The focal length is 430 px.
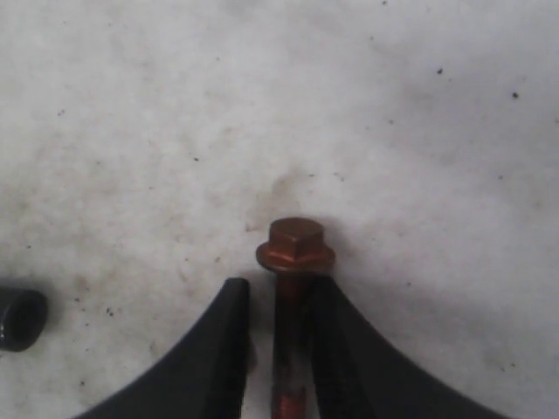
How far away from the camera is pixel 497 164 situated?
107 mm

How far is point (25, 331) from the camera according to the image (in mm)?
126

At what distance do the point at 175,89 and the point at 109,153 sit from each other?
27mm

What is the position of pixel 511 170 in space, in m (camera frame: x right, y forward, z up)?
(0.057, 0.107, 0.005)

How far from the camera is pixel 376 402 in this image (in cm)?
6.3

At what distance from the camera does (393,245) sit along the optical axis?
115 millimetres

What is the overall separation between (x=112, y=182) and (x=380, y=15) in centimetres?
8.5

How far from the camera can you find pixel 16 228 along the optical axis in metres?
0.13

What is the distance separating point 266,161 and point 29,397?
0.11m

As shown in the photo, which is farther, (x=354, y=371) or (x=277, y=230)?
(x=277, y=230)

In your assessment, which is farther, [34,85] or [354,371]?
[34,85]

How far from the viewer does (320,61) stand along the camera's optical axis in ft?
0.36

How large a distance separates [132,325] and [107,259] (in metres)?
0.02

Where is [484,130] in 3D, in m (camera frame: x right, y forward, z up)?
(0.051, 0.107, 0.015)

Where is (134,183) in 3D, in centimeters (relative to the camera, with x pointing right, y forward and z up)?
(-4.1, 12.3, 0.2)

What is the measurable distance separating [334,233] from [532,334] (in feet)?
0.19

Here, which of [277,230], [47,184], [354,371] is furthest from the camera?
[47,184]

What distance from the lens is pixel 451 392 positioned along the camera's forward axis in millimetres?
67

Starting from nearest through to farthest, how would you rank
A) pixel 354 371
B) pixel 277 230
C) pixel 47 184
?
pixel 354 371 → pixel 277 230 → pixel 47 184

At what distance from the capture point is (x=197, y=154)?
11.9 centimetres

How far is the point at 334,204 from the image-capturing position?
0.12 meters

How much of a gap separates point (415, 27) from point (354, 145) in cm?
3.2
